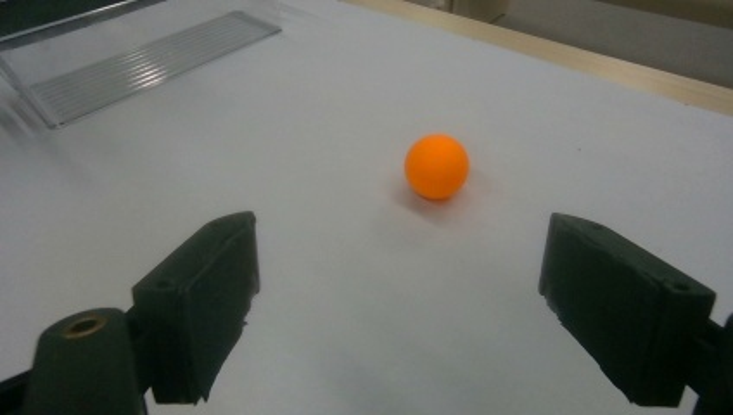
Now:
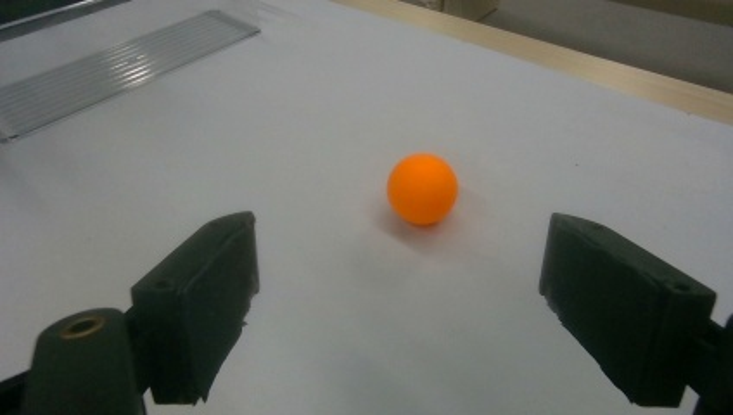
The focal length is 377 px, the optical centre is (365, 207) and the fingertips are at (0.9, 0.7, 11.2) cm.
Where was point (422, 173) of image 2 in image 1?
[437, 152]
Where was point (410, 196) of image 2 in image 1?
[425, 173]
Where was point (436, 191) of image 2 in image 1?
[449, 168]
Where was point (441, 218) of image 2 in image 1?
[454, 194]
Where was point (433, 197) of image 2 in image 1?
[446, 175]
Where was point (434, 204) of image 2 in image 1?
[447, 181]
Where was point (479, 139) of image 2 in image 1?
[489, 126]
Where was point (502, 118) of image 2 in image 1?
[510, 108]
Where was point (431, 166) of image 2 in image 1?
[445, 146]
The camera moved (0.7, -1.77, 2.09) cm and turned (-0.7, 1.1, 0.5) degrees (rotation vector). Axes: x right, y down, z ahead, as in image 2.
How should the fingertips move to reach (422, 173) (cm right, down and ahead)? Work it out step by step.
Same point in image 1: (437, 152)
Lens distortion: small
Corrected for the turn = (437, 152) rotated by (0.7, -1.1, -0.5) degrees = (429, 147)
Disparity in y = 147 - 173 = -26 px
Pixels from centre = 147 - 207 = -60 px
Depth = (focal length × move down - pixels from centre × move ahead) / disparity = (377 × (-1.77) - (-60) × 2.09) / (-26) = (-667.29 - (-125.4)) / (-26) = -541.89 / (-26) = 20.8 cm
Right of the camera = (x - centre x) × depth / focal length = (422 - 365) × 20.8 / 377 = 3.1 cm
Down from the camera = (y - centre y) × depth / focal length = (173 - 207) × 20.8 / 377 = -1.9 cm
From the fingertips = (right, down, depth) - fingertips = (3.1, -1.9, 20.8) - (0.9, 0.7, 11.2) = (2.2, -2.6, 9.6) cm
Would the fingertips close on that exact spot? no
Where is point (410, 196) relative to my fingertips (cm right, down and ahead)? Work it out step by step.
Same point in image 1: (425, 173)
Lens distortion: small
Corrected for the turn = (425, 173) rotated by (0.7, -1.1, -0.5) degrees = (417, 168)
Disparity in y = 168 - 196 = -28 px
Pixels from centre = 168 - 207 = -39 px
Depth = (focal length × move down - pixels from centre × move ahead) / disparity = (377 × (-1.77) - (-39) × 2.09) / (-28) = (-667.29 - (-81.51)) / (-28) = -585.78 / (-28) = 20.9 cm
Right of the camera = (x - centre x) × depth / focal length = (410 - 365) × 20.9 / 377 = 2.5 cm
Down from the camera = (y - centre y) × depth / focal length = (196 - 207) × 20.9 / 377 = -0.6 cm
From the fingertips = (right, down, depth) - fingertips = (2.5, -0.6, 20.9) - (0.9, 0.7, 11.2) = (1.6, -1.3, 9.7) cm
Would the fingertips close on that exact spot? no
